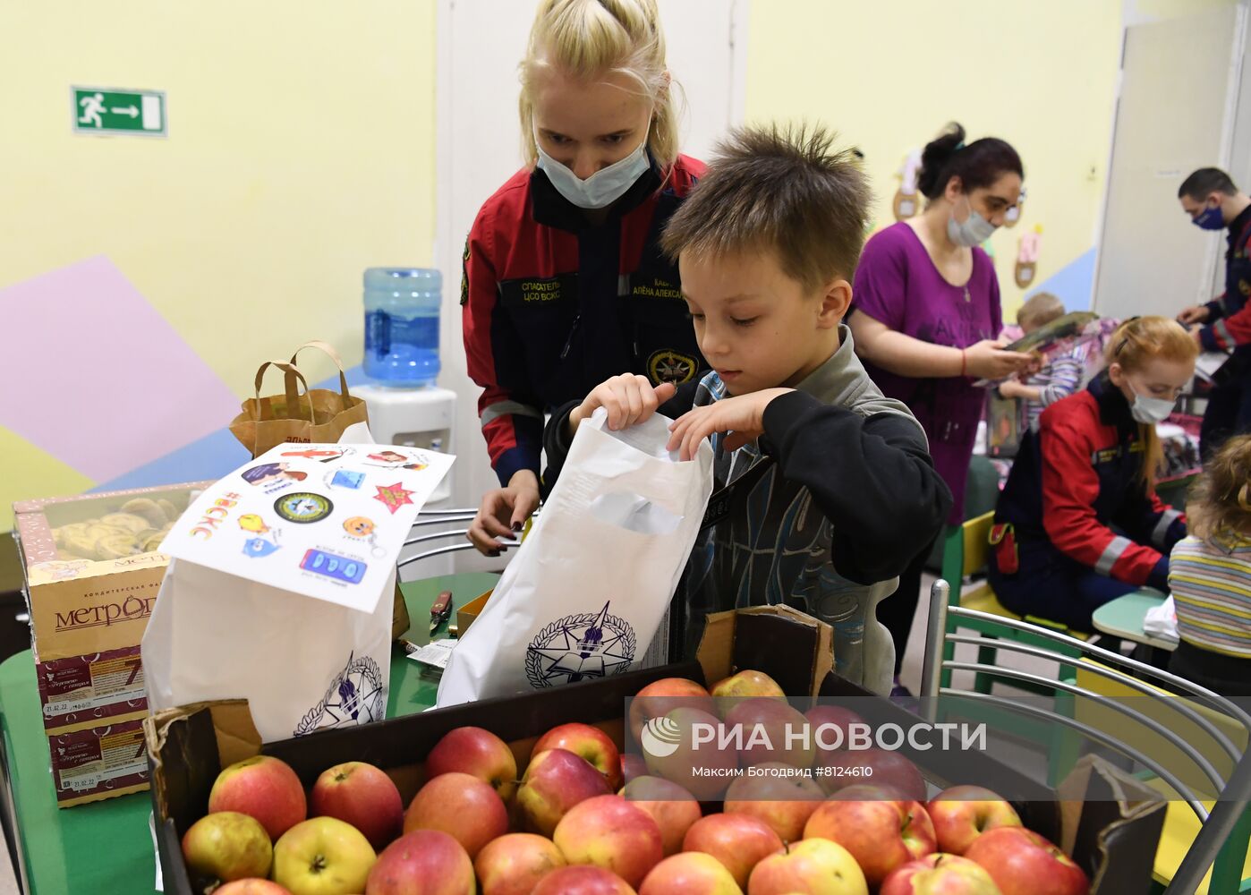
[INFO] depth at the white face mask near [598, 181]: 7.0 ft.
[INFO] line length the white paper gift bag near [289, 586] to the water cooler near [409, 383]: 8.8 ft.
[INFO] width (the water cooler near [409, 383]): 1.0 ft.
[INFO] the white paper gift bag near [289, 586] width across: 0.9 ft.
